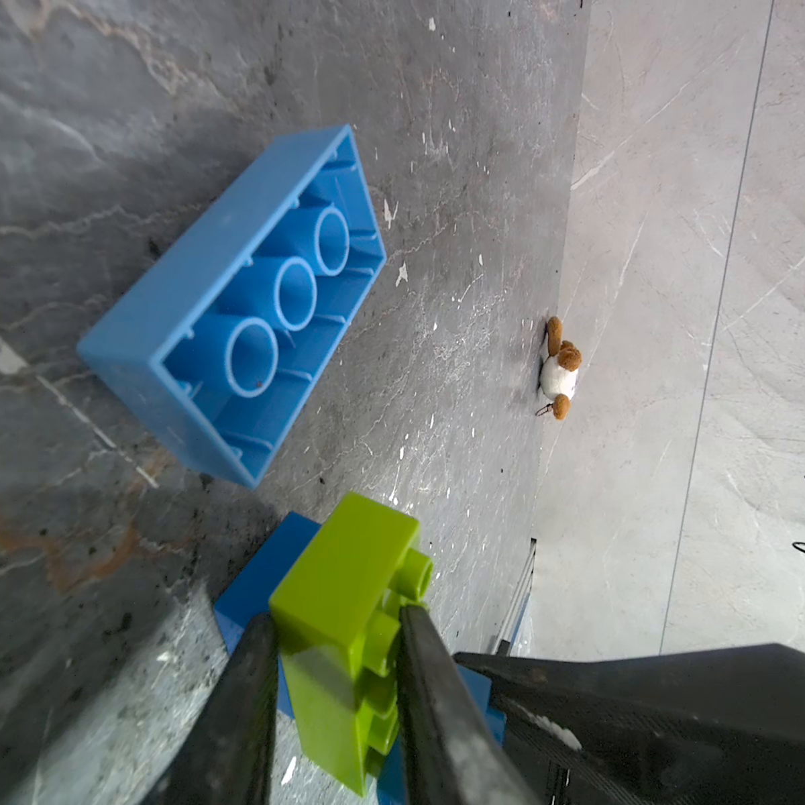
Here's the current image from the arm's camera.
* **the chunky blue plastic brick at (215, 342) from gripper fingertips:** 2.5in
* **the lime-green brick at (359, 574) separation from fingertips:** 0.6in
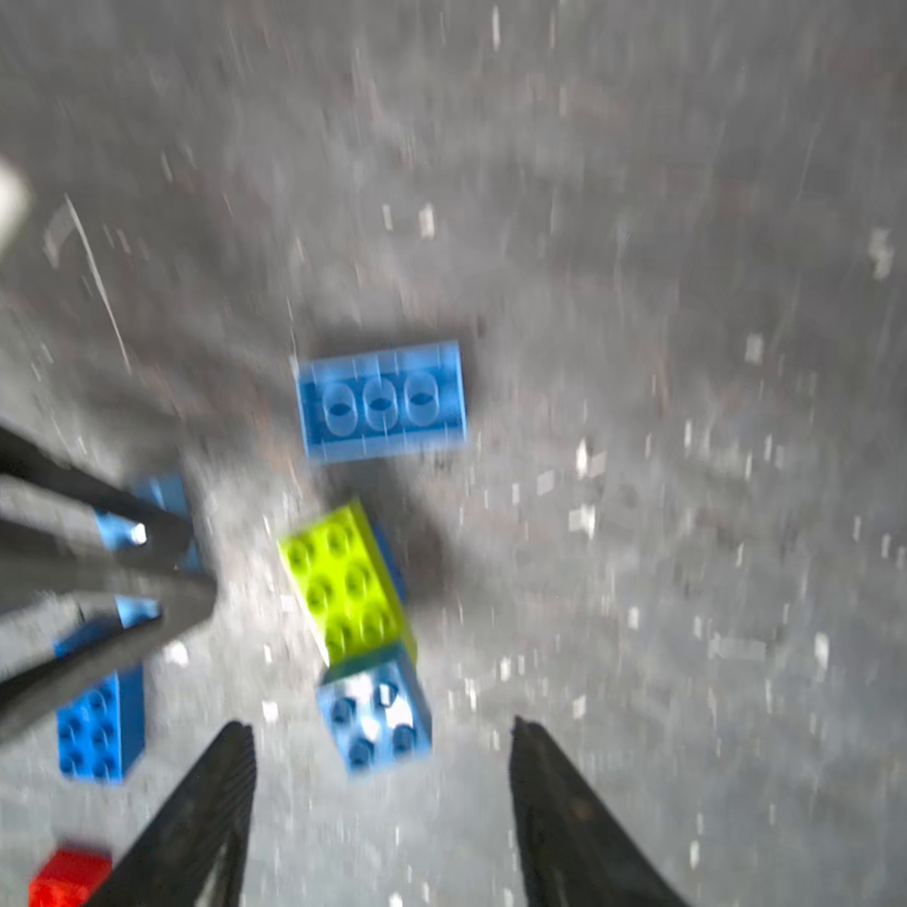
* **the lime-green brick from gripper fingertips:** 4.0in
